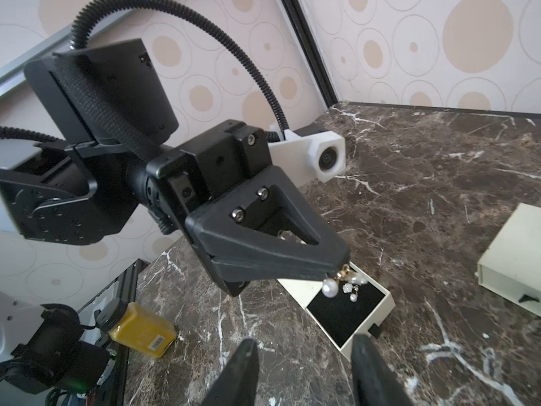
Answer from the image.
1. Q: how far are the fingertips from the yellow jar? No need to be exact.
I estimate 15 inches.
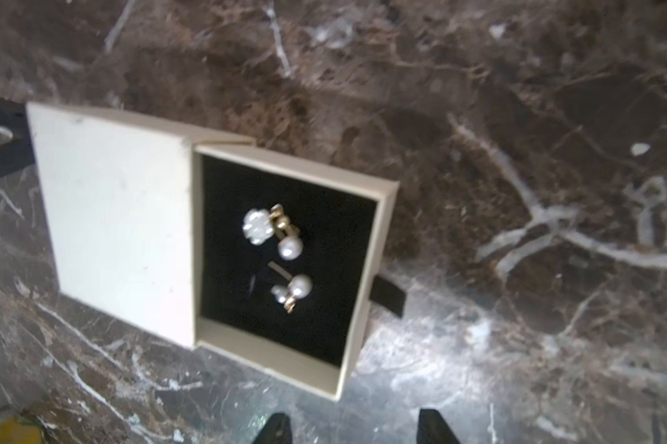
2. Q: how far are the fingertips from the earring at <263, 224>? No need to be exact.
I estimate 3 inches.
